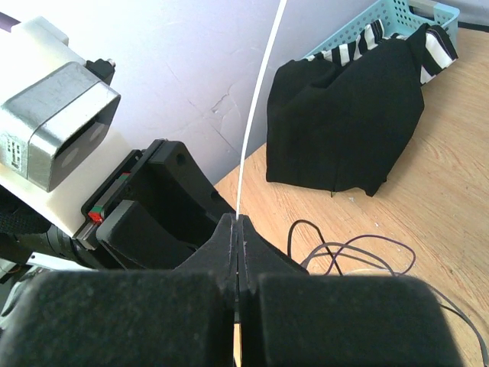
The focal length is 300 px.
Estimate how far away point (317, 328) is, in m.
0.030
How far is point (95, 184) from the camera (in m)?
0.158
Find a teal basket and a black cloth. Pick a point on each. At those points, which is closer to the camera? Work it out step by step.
Teal basket: pixel (394, 13), depth ≈ 65.7 cm
Black cloth: pixel (341, 122), depth ≈ 53.4 cm
Comparison: 53.4 < 65.7
Closer to the camera: black cloth
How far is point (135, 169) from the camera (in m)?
0.167
